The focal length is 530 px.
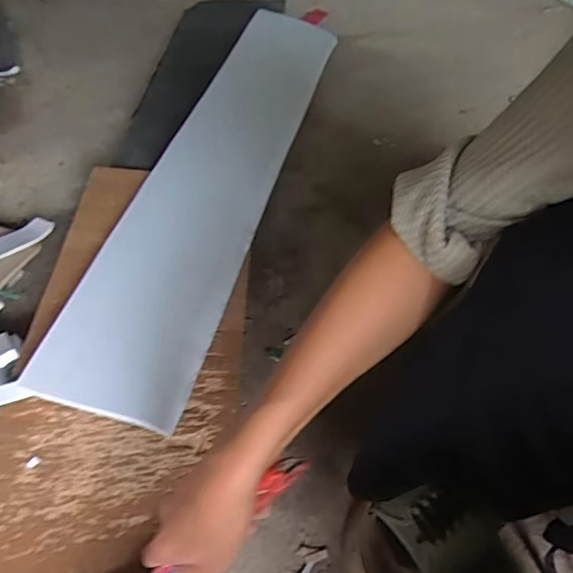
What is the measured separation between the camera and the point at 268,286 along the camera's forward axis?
28.34 inches

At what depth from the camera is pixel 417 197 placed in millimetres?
303

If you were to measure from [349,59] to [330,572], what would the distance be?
1.039 metres

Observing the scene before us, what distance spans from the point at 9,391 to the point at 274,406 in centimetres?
30.2

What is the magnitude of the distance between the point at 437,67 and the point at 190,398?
1.042m

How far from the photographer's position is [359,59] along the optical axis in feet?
3.927

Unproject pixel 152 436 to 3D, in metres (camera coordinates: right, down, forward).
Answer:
(-0.128, 0.143, 0.497)

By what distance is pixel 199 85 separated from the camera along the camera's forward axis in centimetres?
109.1

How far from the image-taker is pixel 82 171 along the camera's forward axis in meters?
0.824

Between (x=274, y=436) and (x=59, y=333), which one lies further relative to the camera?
(x=59, y=333)

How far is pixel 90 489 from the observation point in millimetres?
461

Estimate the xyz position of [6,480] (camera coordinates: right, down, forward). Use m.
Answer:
(-0.247, 0.171, 0.457)

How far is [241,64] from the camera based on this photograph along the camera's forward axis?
95.5cm

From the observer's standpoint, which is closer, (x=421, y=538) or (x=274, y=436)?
(x=274, y=436)

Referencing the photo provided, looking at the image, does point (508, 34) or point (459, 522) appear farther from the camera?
point (508, 34)

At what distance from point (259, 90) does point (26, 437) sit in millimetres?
743

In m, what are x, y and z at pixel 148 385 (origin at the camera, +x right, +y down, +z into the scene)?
(-0.137, 0.098, 0.518)

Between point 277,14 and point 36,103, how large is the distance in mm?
518

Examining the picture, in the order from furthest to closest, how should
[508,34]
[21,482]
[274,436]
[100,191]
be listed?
[508,34] > [100,191] > [21,482] > [274,436]

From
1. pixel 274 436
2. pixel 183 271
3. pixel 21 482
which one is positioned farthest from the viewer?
pixel 183 271

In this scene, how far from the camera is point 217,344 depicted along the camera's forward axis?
567 millimetres

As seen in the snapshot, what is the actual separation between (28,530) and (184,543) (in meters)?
0.181

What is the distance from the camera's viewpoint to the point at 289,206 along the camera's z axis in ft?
2.717
